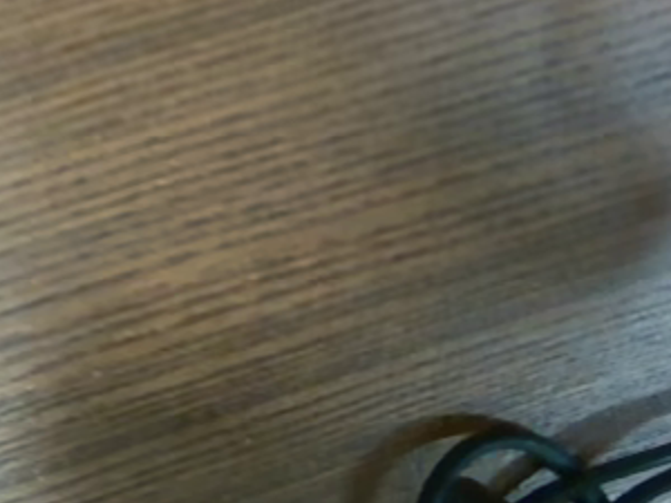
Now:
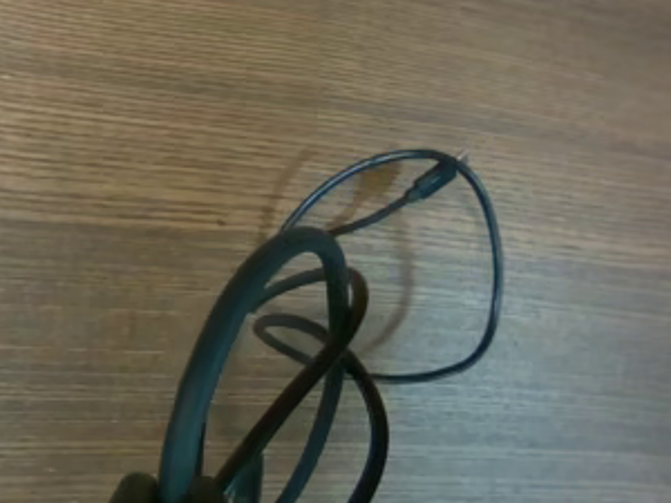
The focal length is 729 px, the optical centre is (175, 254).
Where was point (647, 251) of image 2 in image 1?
out of view
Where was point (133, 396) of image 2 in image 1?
out of view
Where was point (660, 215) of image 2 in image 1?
out of view
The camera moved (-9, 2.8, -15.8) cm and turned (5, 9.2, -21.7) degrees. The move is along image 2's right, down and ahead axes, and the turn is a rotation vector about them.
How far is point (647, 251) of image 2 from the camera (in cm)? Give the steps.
Match in image 1: out of view, so can't triangulate
Estimated depth ≈ 32.9 cm
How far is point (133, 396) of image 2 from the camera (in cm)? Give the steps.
Match in image 1: out of view, so can't triangulate
Estimated depth ≈ 26.9 cm
